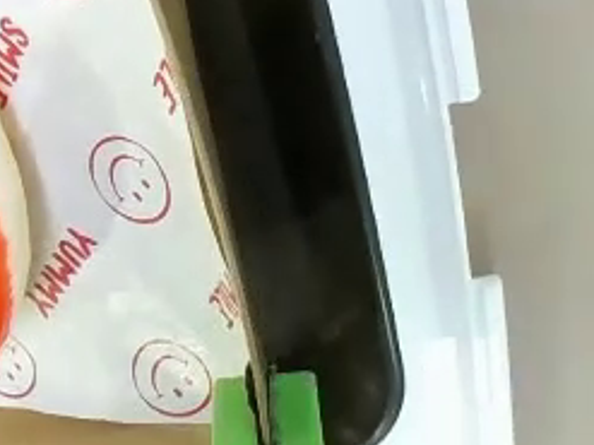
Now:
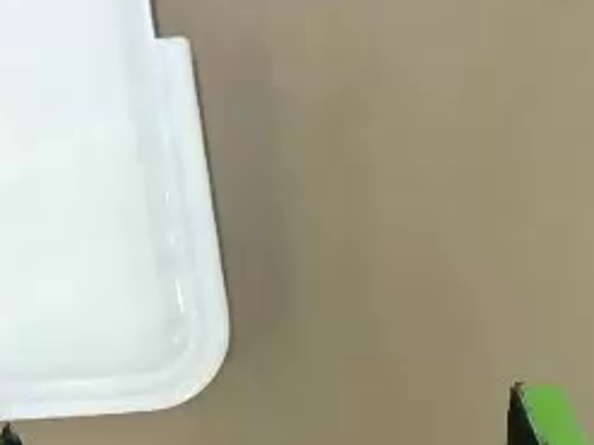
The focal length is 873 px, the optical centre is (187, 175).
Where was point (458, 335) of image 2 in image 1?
out of view
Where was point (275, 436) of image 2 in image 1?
out of view
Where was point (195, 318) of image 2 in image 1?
out of view
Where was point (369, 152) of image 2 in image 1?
out of view
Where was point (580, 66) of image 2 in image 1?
out of view
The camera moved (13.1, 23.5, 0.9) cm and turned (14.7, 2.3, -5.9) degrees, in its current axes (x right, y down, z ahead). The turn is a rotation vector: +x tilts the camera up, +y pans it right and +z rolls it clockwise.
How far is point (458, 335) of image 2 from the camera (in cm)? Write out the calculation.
Same point in image 1: out of view, so can't triangulate
Depth ≈ 43.1 cm
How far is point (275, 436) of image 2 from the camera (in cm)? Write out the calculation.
Same point in image 1: out of view, so can't triangulate
Depth ≈ 45.0 cm
